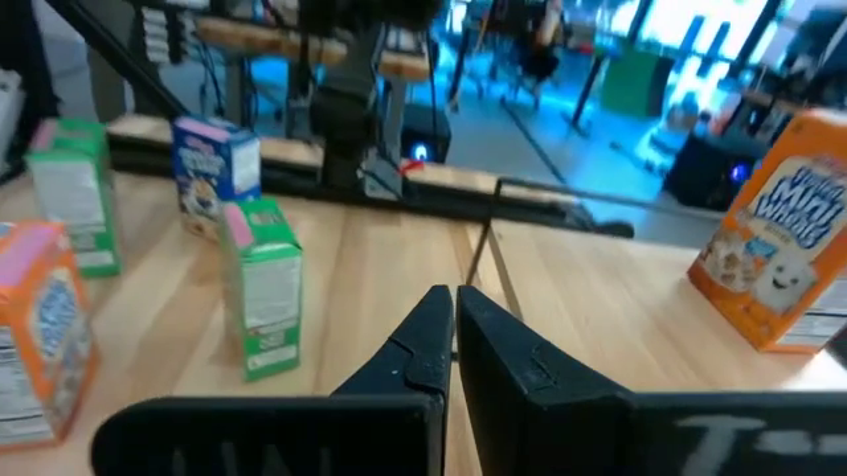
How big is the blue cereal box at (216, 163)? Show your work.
Real size ~ 12.4 cm
Edge pixels: (216, 119), (216, 238)
Apparent size = 238 - 119 = 119 px
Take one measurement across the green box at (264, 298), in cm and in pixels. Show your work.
Real size ~ 13.5 cm
Edge pixels: (258, 200), (269, 374)
Apparent size = sqrt((269 - 258)**2 + (374 - 200)**2) = 174 px
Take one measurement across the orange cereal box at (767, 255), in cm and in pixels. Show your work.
Real size ~ 11.5 cm
Edge pixels: (767, 154), (767, 351)
Apparent size = 351 - 154 = 197 px
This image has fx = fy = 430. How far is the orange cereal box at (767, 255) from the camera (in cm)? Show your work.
Depth = focal length * real size / apparent size = 430 * 11.5 / 197 = 25.1 cm
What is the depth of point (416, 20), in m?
0.289
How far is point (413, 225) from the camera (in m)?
0.581
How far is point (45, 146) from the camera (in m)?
0.333
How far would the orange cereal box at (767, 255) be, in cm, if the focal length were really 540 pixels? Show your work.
Depth = focal length * real size / apparent size = 540 * 11.5 / 197 = 31.5 cm
